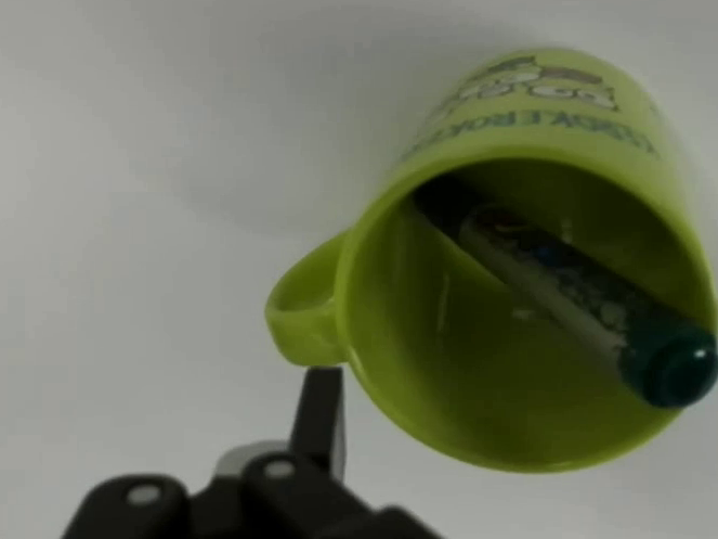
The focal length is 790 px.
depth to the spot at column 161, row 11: 10.3 in
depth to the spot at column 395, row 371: 8.0 in
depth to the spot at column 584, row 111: 7.1 in
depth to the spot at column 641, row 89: 9.2 in
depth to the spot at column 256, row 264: 11.8 in
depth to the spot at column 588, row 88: 7.8 in
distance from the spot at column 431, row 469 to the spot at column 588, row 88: 7.1 in
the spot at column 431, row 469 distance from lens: 12.8 in
